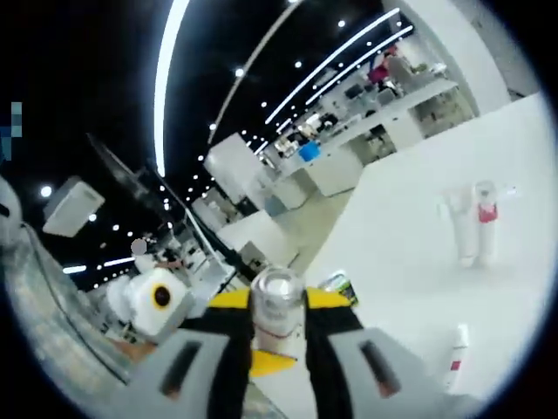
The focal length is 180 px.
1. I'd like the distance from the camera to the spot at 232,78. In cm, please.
approximately 261.1 cm
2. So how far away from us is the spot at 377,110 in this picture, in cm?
approximately 281.4 cm
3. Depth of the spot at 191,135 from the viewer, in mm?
approximately 3490 mm
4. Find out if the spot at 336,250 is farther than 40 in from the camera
nope
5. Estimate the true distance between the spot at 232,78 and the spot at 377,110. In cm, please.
approximately 278.9 cm
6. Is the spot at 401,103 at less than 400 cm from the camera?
yep
